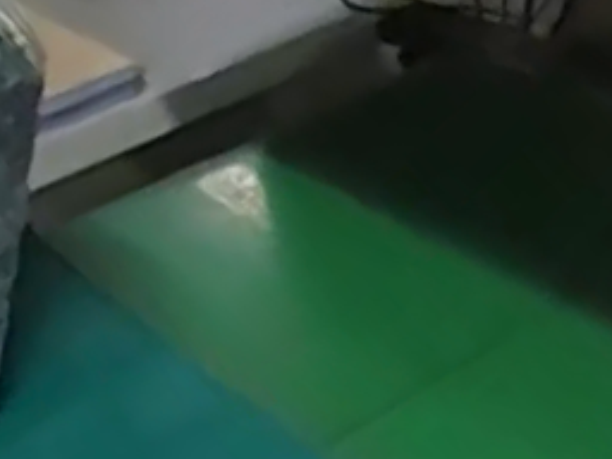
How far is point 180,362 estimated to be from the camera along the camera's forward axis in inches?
22.42

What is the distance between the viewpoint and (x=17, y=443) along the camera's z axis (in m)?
0.541

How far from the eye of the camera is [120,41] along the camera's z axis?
96.7 centimetres

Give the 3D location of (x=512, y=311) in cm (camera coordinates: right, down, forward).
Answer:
(8.5, 3.4, 55.6)

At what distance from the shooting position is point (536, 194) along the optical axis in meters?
0.863

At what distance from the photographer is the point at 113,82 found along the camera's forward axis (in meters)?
0.813

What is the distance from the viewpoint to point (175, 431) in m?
0.532

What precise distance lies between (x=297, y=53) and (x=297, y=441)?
39.5 cm

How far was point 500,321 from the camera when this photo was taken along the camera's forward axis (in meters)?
0.549

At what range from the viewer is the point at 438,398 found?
521mm

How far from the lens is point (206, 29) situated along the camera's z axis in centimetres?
96.6

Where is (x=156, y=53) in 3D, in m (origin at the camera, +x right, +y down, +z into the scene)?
(-0.109, -0.128, 0.980)

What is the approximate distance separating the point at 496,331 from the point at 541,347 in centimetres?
2.5

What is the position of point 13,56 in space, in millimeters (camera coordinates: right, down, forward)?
(-121, -71, 553)

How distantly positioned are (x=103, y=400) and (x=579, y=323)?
0.195 metres
